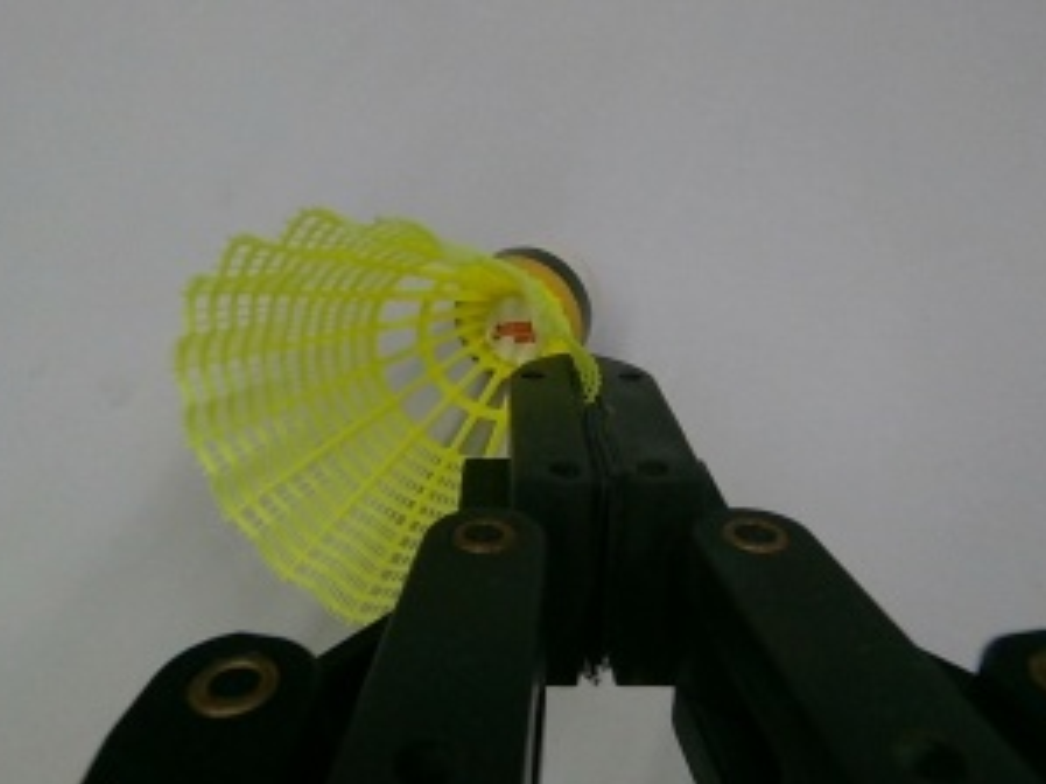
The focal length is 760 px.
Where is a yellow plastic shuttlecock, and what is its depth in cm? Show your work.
Pixel: (362, 327)
Opposite edges: (226, 512), (476, 253)
Apparent size = sqrt((476 - 226)^2 + (512 - 253)^2) = 360 px
Actual size: about 6.5 cm
Distance = focal length * actual size / apparent size = 760 * 6.5 / 360 = 13.7 cm
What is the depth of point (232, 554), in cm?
14.6
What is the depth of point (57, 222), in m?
0.179
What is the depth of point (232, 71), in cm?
19.7
